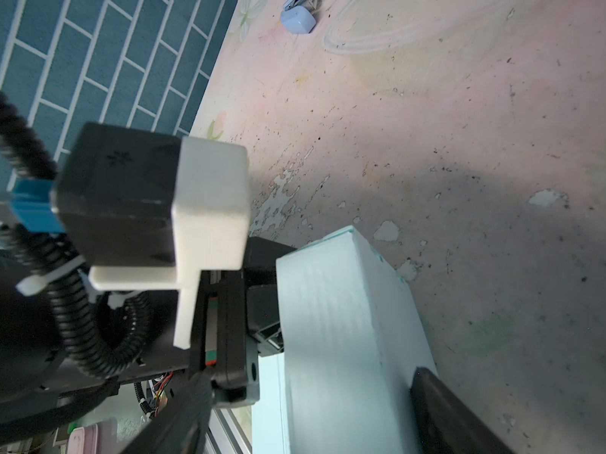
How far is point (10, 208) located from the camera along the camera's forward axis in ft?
0.232

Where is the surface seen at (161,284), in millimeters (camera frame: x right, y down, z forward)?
(-46, 18, 85)

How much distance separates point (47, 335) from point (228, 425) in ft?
0.833

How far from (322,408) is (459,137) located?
203 mm

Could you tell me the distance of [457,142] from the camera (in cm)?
19.9

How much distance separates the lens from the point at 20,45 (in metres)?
0.411

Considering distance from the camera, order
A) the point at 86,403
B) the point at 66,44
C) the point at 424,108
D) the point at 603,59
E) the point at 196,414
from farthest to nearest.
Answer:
the point at 66,44 > the point at 424,108 > the point at 603,59 > the point at 86,403 > the point at 196,414

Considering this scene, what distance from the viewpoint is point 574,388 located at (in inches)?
5.16

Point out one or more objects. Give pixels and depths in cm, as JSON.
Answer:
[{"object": "paper box", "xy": [338, 315], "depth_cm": 9.6}]

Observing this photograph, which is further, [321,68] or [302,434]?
[321,68]

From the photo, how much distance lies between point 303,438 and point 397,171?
198 millimetres

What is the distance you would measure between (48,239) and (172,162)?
0.049m

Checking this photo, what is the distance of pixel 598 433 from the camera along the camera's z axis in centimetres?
12.2

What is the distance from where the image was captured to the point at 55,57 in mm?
438

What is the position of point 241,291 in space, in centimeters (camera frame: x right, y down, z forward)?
(-3.1, 3.1, 13.0)

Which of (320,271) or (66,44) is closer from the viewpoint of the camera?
(320,271)

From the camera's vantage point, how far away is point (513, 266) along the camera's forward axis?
0.524 feet

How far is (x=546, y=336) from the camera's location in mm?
143
